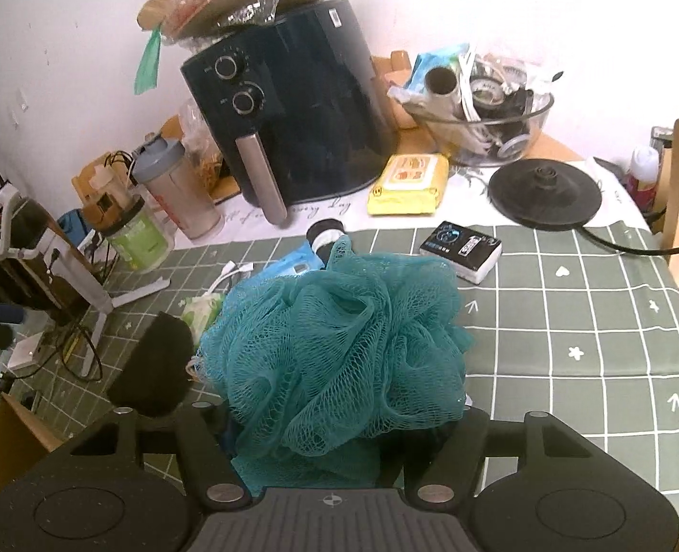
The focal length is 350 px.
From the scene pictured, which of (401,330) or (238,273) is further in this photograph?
(238,273)

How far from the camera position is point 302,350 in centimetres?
9.5

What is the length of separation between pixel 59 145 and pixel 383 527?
69.71 inches

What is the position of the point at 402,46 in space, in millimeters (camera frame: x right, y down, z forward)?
(130, -470, 616)

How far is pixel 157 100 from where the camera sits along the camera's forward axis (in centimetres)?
89.4

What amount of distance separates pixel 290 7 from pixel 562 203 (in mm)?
407

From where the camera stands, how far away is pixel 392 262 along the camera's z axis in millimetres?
117

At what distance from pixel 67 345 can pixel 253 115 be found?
0.52 meters

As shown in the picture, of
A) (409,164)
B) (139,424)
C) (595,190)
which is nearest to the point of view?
(139,424)

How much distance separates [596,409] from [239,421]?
0.865 feet

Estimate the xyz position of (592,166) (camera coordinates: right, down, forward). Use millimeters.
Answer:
(353, -162, 395)

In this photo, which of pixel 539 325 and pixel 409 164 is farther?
pixel 409 164

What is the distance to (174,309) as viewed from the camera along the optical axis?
47.6 centimetres

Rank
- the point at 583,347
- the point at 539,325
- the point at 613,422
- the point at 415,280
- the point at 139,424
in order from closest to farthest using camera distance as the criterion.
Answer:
the point at 139,424, the point at 415,280, the point at 613,422, the point at 583,347, the point at 539,325

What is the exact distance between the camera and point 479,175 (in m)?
0.46

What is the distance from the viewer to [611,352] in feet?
0.77

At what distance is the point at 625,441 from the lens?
0.601 ft

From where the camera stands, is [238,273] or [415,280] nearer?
[415,280]

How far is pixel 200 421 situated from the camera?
0.279 ft

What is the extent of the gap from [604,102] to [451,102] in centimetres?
48.7

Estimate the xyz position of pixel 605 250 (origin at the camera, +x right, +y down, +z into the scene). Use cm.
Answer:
(28.7, -3.4, 31.0)

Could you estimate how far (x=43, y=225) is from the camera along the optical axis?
51.5 cm
